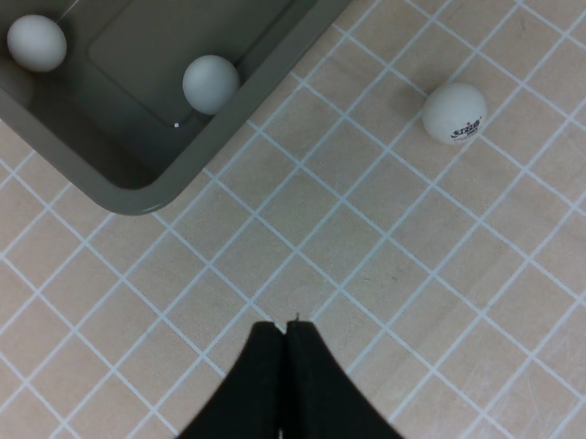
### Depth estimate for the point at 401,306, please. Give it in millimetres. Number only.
367

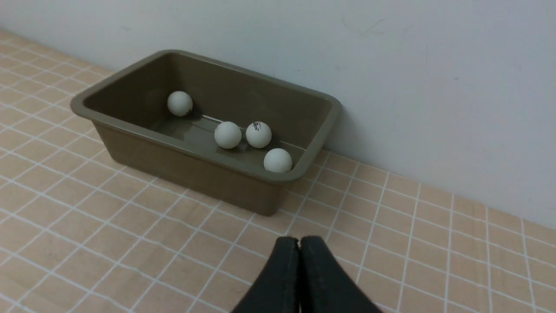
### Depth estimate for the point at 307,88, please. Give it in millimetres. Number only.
594

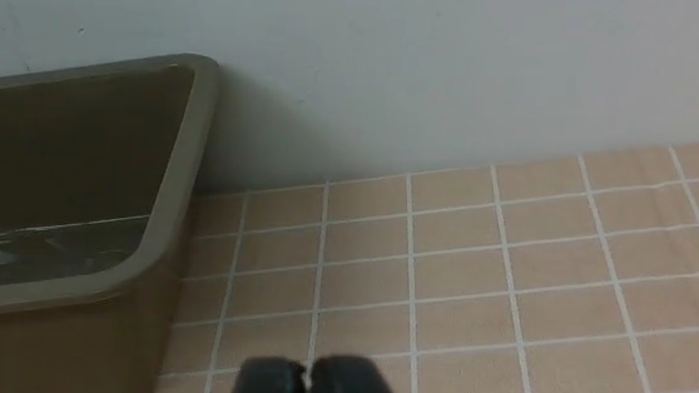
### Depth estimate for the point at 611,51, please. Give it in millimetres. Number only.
622

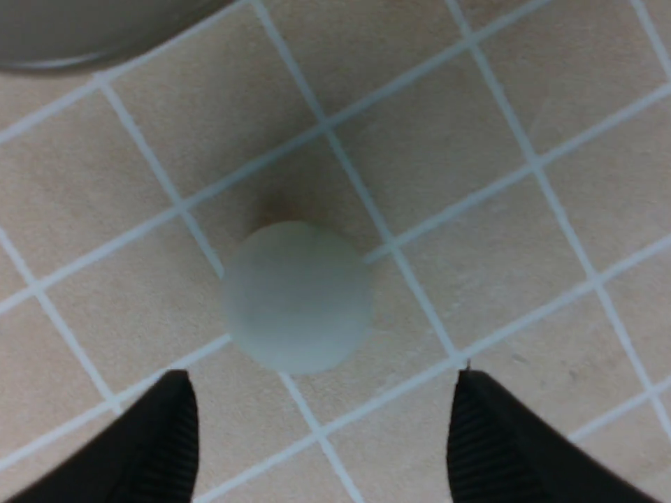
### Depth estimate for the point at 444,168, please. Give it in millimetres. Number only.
184

